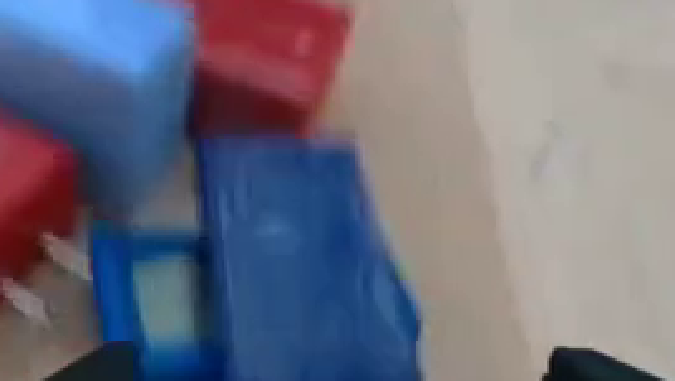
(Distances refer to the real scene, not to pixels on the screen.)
Checking: how far is the point at column 341, row 190 from the point at column 311, row 377? Roughly is fine. Say it as you would aloud. Forty-five millimetres.
Hey, which is nearer the camera, the point at column 311, row 377 or the point at column 341, row 190? The point at column 311, row 377.
I want the one farther from the camera, the point at column 6, row 283 or the point at column 79, row 190. The point at column 79, row 190.
Relative to the camera, is the point at column 630, row 8 farther off than the point at column 275, row 321? Yep.
Could you tell me how far apart the point at column 630, row 8 and the point at column 6, row 283 really are? Roughly is fine. Say it as you would aloud. Two hundred forty-three millimetres.
